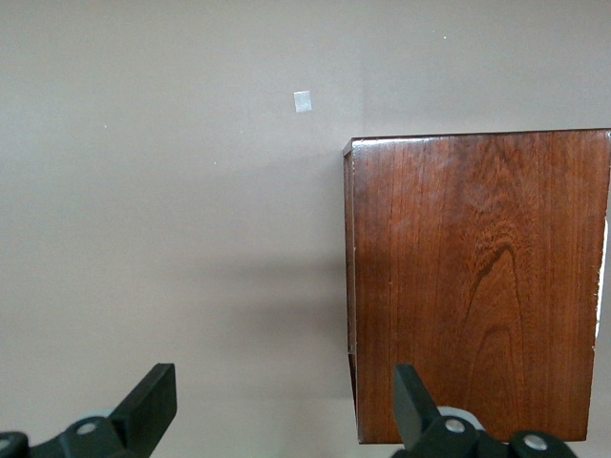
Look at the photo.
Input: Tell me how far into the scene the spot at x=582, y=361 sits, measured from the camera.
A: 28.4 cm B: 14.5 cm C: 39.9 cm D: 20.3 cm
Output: C: 39.9 cm
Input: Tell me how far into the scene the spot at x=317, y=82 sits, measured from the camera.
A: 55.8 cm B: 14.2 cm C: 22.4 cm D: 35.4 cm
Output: A: 55.8 cm
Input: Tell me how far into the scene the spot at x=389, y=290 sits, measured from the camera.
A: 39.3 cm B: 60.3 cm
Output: A: 39.3 cm
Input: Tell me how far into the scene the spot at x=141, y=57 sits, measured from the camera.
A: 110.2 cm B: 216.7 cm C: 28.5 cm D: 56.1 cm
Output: D: 56.1 cm
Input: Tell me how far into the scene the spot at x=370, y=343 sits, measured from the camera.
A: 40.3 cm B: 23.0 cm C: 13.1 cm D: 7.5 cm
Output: A: 40.3 cm
